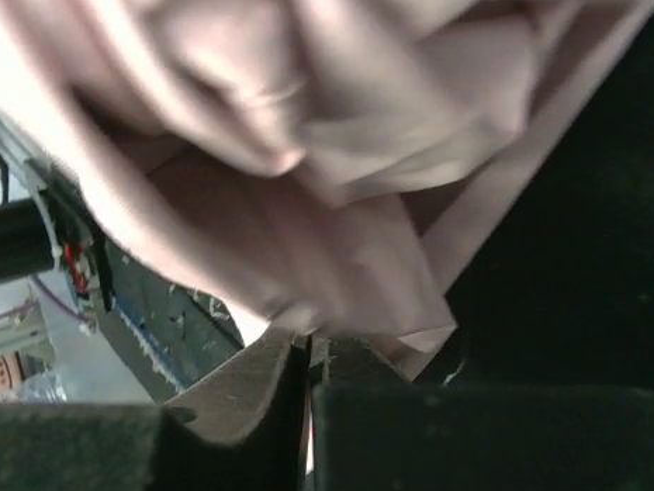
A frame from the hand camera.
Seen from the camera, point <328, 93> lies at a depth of nine centimetres.
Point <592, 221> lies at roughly eleven centimetres from the camera.
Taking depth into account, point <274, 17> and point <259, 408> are five centimetres apart.
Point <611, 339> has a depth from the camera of eleven centimetres.
